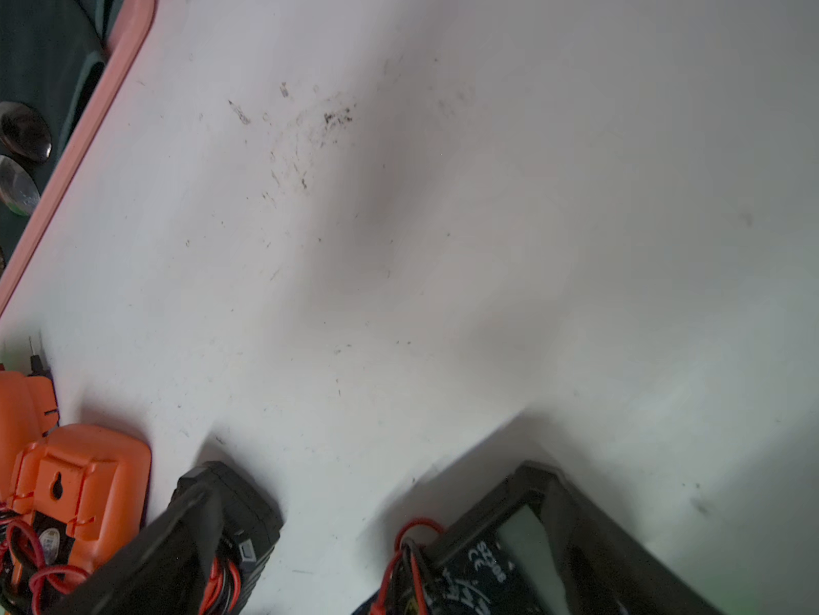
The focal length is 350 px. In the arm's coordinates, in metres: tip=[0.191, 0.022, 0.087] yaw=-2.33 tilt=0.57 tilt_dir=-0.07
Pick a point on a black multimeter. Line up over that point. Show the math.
Black multimeter: pixel (497, 559)
Going straight down, the gripper lands at: (442, 408)
Error right in the picture ~ 0.028 m
Error up in the picture ~ -0.042 m
Picture right, in the arm's axes = (cos(yaw), sin(yaw)) = (cos(-2.33), sin(-2.33)) = (-0.688, -0.725)
Picture up, in the arm's axes = (-sin(yaw), cos(yaw)) = (0.725, -0.688)
Move = error right * picture right + error up * picture up = 0.028 * (-0.688, -0.725) + (-0.042) * (0.725, -0.688) = (-0.050, 0.009) m
New position = tip + move = (0.191, 0.022) + (-0.050, 0.009) = (0.141, 0.031) m
Distance to move = sqrt((-0.050)**2 + 0.009**2) = 0.051 m
Lined up already (within 0.02 m)? 0.051 >= 0.02, so no
